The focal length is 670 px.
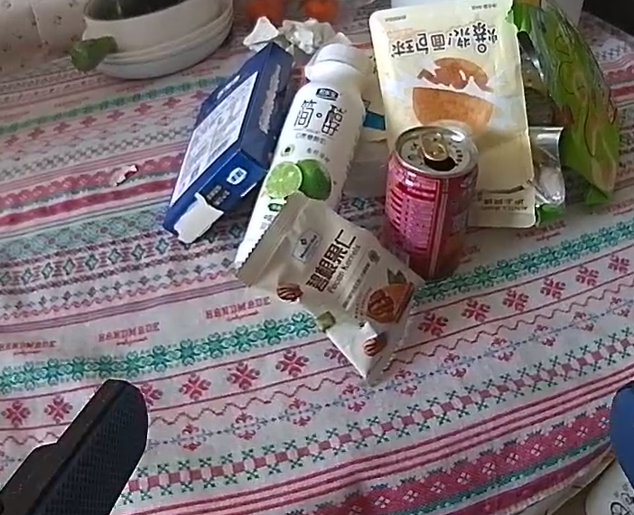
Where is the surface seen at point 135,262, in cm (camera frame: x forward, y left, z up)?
(38.0, 12.6, -0.4)

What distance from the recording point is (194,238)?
0.385 meters

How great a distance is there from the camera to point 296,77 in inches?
16.85

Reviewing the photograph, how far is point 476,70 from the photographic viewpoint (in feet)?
1.082

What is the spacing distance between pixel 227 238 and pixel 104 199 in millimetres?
118

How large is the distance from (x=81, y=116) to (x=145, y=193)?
0.160 meters

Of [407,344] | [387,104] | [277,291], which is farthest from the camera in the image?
[387,104]

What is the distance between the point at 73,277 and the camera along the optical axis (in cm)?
37.2

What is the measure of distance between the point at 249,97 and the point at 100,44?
0.726ft

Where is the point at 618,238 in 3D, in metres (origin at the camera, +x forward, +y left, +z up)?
(0.366, -0.216, 0.012)

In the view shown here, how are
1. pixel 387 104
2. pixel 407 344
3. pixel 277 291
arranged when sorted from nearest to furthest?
pixel 277 291
pixel 407 344
pixel 387 104

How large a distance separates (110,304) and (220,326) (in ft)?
0.264

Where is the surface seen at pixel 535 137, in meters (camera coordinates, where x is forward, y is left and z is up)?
(0.338, -0.139, 0.077)

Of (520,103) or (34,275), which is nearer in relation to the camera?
(520,103)

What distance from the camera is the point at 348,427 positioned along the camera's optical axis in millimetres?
287

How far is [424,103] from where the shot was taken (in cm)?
35.0

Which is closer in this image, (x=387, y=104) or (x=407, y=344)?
(x=407, y=344)

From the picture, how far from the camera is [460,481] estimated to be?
0.272 meters

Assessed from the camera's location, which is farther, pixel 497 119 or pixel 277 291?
pixel 497 119

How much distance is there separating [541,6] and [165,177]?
1.018 feet

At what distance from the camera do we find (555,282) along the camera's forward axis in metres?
0.347

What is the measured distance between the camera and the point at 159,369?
1.053 ft

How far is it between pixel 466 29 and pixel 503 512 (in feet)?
0.955
